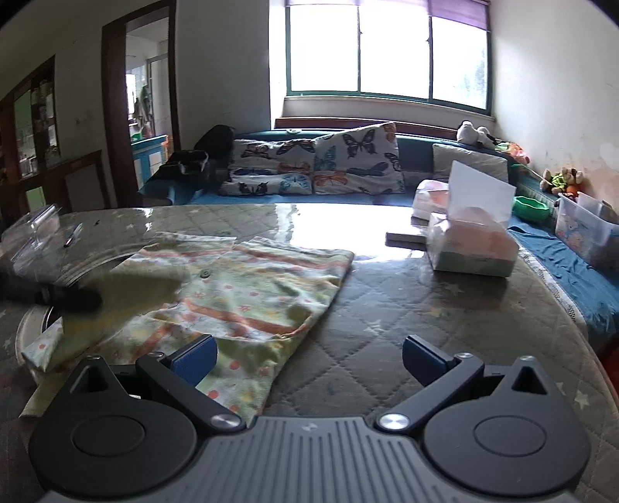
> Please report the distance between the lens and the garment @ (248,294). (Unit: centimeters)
31.5
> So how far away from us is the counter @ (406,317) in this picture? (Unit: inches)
11.1
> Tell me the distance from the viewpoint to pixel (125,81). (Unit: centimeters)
186.0
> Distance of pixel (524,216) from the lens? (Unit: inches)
52.2
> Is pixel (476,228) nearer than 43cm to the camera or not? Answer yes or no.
Yes
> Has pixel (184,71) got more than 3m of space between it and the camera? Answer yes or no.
No
